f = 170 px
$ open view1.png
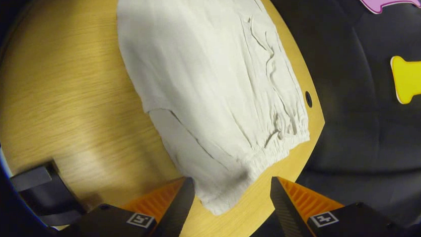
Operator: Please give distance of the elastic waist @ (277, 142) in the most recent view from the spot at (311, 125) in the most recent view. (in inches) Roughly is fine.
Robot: about 10 in
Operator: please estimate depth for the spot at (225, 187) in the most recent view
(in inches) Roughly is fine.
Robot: about 6 in
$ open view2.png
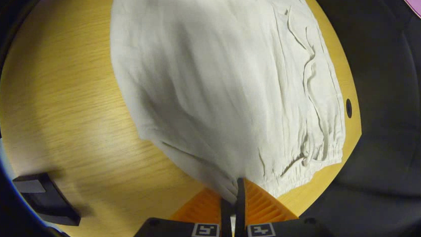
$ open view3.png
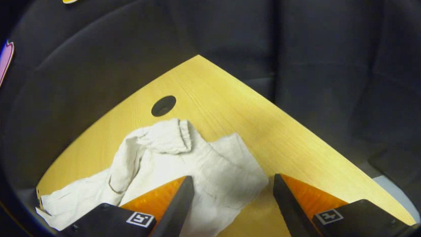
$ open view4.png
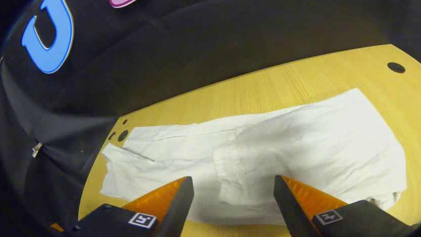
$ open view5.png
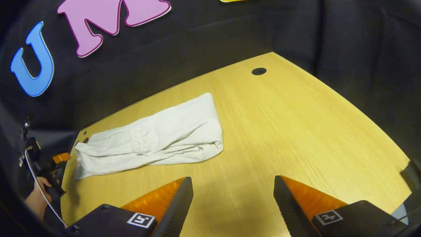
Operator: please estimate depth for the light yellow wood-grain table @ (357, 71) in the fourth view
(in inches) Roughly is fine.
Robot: about 10 in
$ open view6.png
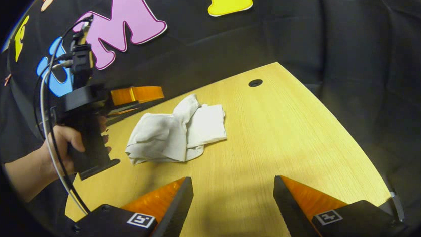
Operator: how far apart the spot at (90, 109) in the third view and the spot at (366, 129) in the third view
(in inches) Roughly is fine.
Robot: about 32 in
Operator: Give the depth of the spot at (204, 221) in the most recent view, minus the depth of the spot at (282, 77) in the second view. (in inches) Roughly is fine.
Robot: 3 in
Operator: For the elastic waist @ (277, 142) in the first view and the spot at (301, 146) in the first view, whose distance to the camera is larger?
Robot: the spot at (301, 146) in the first view
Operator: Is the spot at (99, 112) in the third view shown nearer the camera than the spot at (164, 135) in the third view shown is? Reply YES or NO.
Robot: NO
